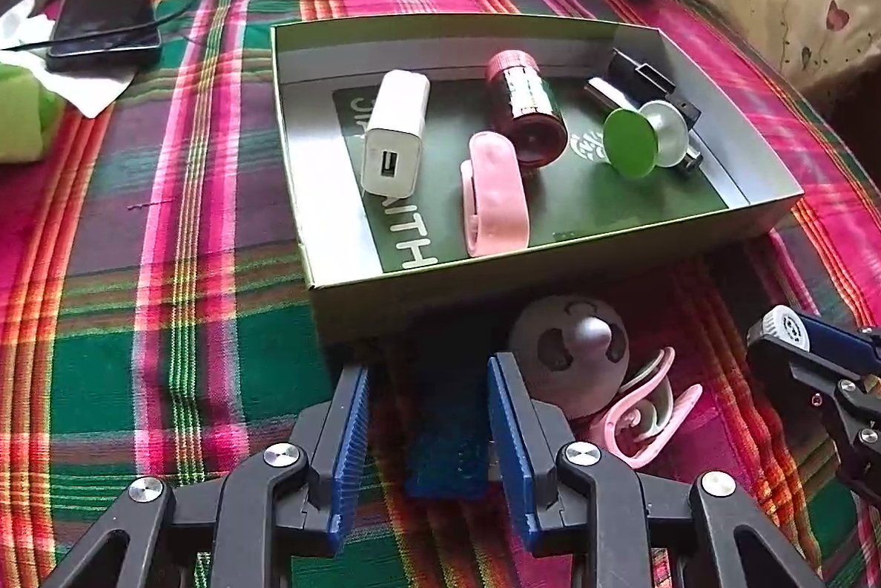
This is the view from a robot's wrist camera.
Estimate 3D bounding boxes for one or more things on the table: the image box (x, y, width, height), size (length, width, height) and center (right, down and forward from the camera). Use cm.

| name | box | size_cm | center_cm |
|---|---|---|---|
| blue plastic object | [328, 369, 41, 185] | [4.1, 0.5, 5.2] | [-2.0, 4.0, 10.2] |

